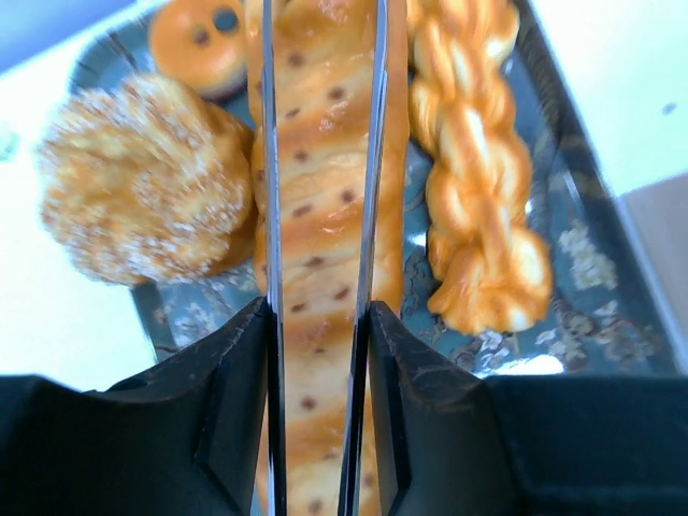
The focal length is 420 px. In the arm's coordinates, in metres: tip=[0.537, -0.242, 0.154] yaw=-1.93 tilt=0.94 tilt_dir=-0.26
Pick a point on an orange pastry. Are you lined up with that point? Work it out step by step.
Orange pastry: at (144, 161)
Going straight down, the gripper lands at: (357, 296)
Offset right in the picture ≈ -0.116 m
Offset up in the picture ≈ 0.078 m
Picture right, in the arm's axes = (cos(yaw), sin(yaw)) = (cos(-1.93), sin(-1.93)) = (-0.352, -0.936)
Picture up, in the arm's axes = (-sin(yaw), cos(yaw)) = (0.936, -0.352)
Move = offset right × picture right + offset up × picture up = -0.116 × (-0.352, -0.936) + 0.078 × (0.936, -0.352) = (0.114, 0.081) m
New position = tip + move = (0.537, -0.242) + (0.114, 0.081) = (0.651, -0.161) m
Distance to move = √(0.114² + 0.081²) = 0.140 m
Lined up (within 0.02 m)? 0.140 ≥ 0.02, so no
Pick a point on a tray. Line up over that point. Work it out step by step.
Tray: at (600, 328)
Going straight down, the gripper lands at: (357, 296)
Offset right in the picture ≈ 0.150 m
Offset up in the picture ≈ -0.017 m
Picture right, in the arm's axes = (cos(yaw), sin(yaw)) = (cos(-1.93), sin(-1.93)) = (-0.352, -0.936)
Picture up, in the arm's axes = (-sin(yaw), cos(yaw)) = (0.936, -0.352)
Move = offset right × picture right + offset up × picture up = 0.150 × (-0.352, -0.936) + (-0.017) × (0.936, -0.352) = (-0.069, -0.134) m
New position = tip + move = (0.537, -0.242) + (-0.069, -0.134) = (0.468, -0.376) m
Distance to move = √((-0.069)² + (-0.134)²) = 0.151 m
Lined up before the move (within 0.02 m)? 0.151 ≥ 0.02, so no
